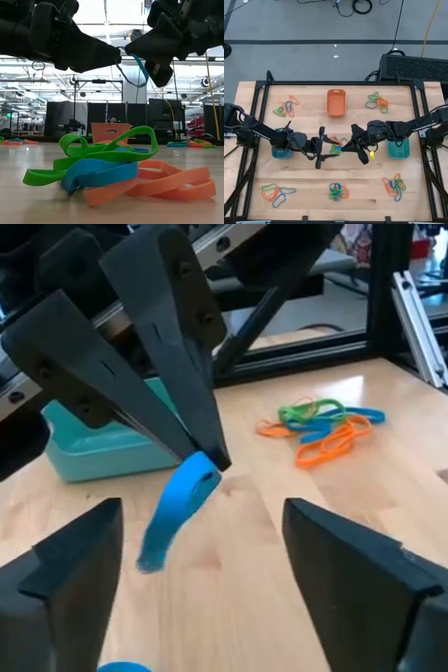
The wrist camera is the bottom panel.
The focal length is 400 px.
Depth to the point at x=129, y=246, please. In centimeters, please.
12.7

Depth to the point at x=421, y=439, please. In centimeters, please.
39.6

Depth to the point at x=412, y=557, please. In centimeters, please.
7.6

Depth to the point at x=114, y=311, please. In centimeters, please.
15.1

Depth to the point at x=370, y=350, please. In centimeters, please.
56.4

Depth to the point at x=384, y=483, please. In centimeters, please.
34.6

